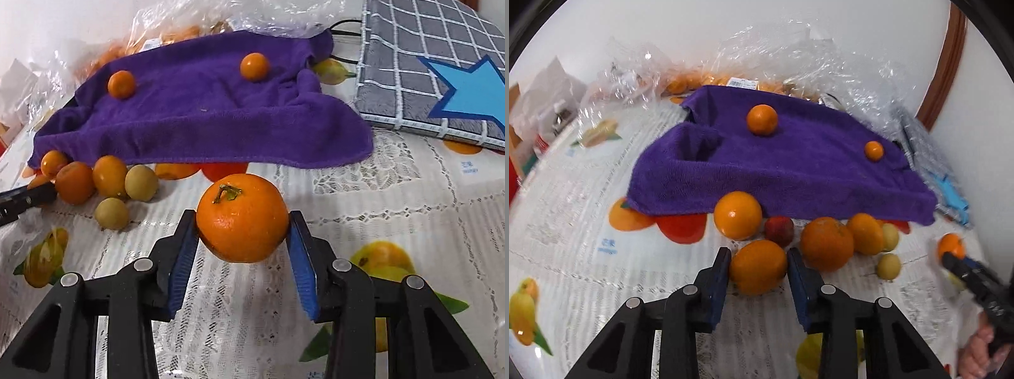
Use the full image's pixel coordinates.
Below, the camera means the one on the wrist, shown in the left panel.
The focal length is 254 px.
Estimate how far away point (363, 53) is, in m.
0.24
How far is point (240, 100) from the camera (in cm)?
24.8
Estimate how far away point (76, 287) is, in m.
0.06
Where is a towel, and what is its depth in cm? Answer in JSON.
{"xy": [196, 119], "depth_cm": 18.4}
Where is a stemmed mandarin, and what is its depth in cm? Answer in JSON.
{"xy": [243, 218], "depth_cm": 9.8}
